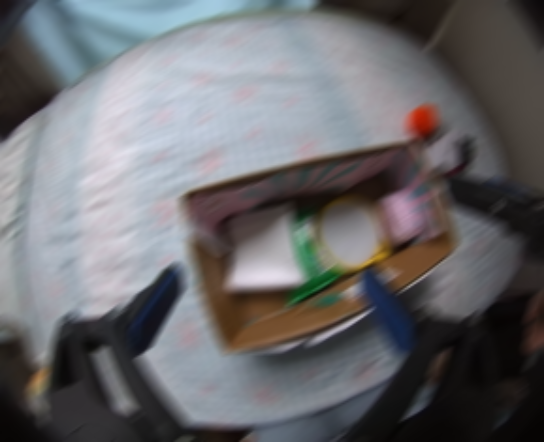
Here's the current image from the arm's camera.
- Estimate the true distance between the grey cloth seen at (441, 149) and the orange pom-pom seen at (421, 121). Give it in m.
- 0.074 metres
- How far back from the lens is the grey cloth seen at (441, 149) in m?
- 0.313 metres
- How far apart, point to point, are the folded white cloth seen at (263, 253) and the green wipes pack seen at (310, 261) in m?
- 0.062 metres
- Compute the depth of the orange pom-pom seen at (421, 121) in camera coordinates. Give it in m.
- 0.320 metres
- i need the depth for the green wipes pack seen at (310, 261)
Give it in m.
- 0.256 metres
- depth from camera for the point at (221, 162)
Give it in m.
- 0.331 metres
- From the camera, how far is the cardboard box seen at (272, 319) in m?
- 0.237 metres
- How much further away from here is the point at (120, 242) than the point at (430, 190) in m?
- 0.060 metres
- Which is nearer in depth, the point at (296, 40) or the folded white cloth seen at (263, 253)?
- the folded white cloth seen at (263, 253)
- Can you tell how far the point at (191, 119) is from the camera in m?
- 0.349 metres
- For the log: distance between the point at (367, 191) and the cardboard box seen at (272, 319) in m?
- 0.243 metres
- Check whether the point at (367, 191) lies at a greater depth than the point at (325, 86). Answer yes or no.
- no
